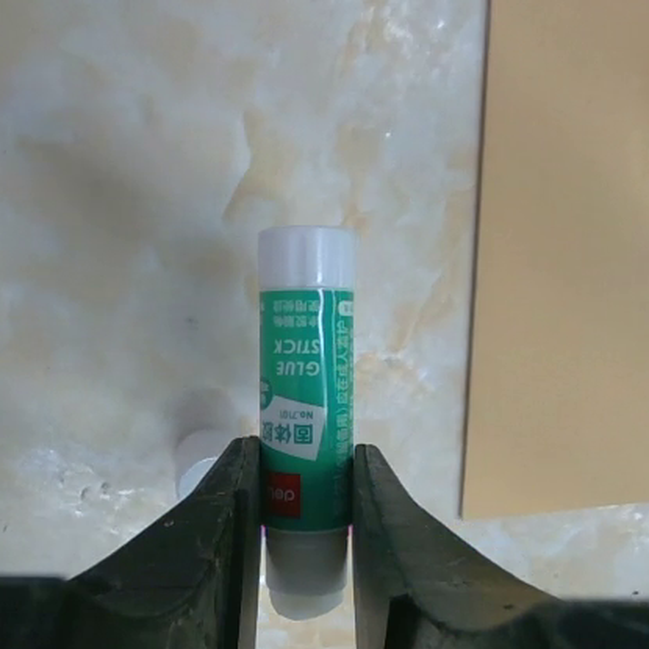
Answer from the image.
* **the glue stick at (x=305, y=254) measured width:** 18 mm
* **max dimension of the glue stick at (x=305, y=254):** 78 mm
